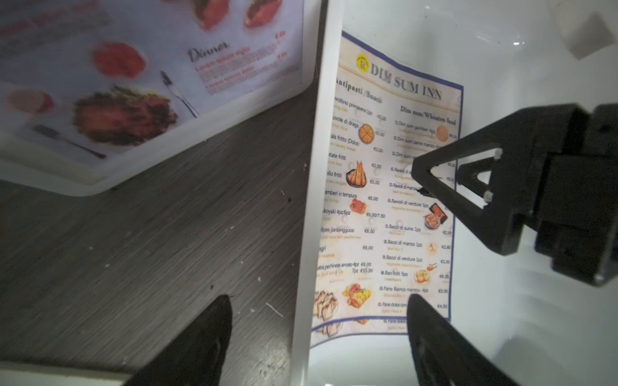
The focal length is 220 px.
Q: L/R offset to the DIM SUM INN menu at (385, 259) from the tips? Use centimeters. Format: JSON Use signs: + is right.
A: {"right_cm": 5.8}
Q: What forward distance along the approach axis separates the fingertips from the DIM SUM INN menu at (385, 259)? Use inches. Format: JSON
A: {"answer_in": 2.8}
